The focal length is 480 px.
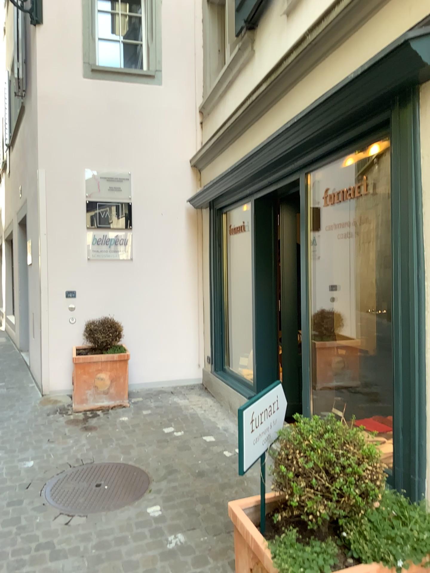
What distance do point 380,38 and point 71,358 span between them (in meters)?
3.93

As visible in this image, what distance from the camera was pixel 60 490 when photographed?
318cm

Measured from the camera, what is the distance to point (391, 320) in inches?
86.3

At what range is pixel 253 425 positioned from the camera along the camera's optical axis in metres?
1.77

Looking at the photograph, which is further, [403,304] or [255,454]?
[403,304]

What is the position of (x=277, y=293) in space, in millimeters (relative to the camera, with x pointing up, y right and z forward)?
(-76, 560, 4324)

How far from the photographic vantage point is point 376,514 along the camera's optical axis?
163 cm

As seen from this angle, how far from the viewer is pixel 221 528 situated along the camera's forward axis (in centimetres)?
268

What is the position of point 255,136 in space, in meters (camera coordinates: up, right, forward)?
(1.20, 0.32, 3.85)

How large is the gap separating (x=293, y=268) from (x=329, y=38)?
2011mm

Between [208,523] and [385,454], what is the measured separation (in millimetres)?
1410

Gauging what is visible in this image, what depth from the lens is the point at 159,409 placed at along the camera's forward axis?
4727 mm

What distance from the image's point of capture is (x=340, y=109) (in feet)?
7.73

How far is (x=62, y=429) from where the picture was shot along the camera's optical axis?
4219 millimetres

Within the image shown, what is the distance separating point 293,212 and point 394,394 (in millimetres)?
2353

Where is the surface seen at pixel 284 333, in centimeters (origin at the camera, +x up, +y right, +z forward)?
(-44, 62, 430)

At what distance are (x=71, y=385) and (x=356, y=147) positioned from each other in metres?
3.62

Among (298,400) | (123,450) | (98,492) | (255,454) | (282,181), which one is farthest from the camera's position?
(298,400)

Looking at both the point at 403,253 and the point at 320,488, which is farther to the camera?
the point at 403,253

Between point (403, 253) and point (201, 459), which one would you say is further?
point (201, 459)

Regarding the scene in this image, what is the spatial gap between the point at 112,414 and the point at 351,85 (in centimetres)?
364

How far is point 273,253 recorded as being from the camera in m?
4.24

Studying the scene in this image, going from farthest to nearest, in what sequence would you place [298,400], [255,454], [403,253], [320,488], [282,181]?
[298,400], [282,181], [403,253], [255,454], [320,488]
